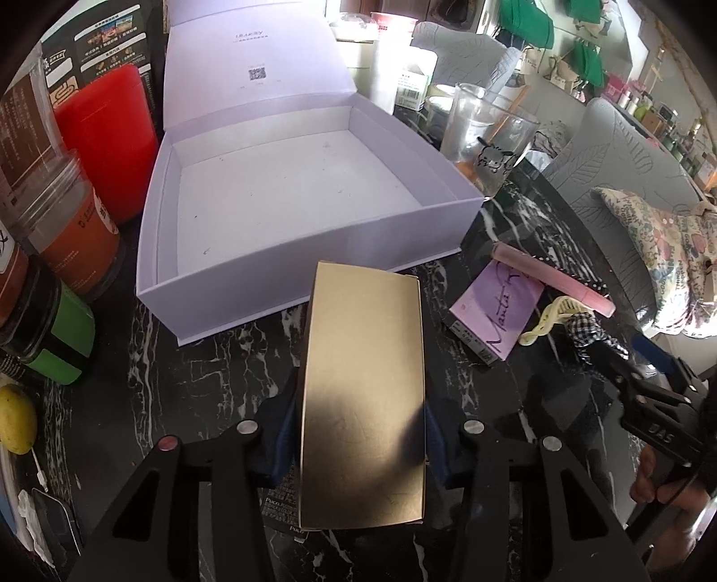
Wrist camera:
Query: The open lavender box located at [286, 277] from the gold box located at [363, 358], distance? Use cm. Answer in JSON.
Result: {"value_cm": 7.6}
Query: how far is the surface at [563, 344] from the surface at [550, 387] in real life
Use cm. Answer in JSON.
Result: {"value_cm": 4.4}
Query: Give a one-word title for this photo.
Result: Tabletop
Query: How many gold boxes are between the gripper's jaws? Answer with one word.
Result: One
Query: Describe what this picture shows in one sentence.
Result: A black two-jawed gripper holds a box over a dark marbled table, with an open lidded box, jars and other small items around it.
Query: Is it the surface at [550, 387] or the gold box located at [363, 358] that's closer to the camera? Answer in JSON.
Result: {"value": "gold box located at [363, 358]"}
